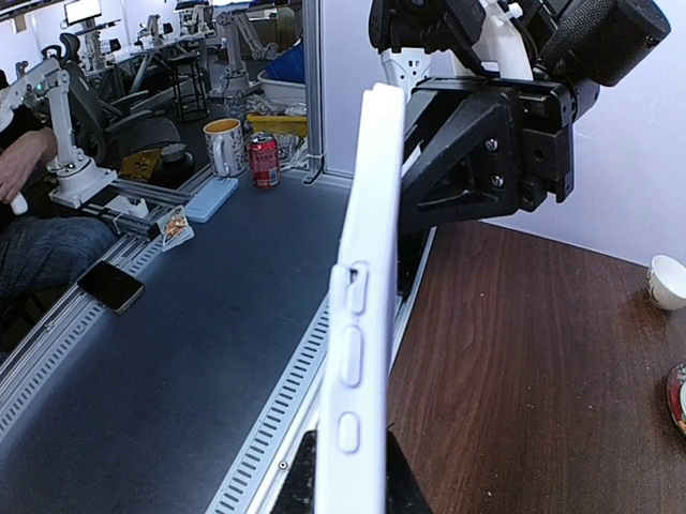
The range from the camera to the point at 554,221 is 67.0 centimeters.
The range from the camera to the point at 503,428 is 38.4 centimeters.
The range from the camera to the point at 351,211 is 8.3 centimeters.
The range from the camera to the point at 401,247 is 58.8 centimeters.
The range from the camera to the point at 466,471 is 34.8 centimeters.
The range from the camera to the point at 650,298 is 53.4 centimeters.
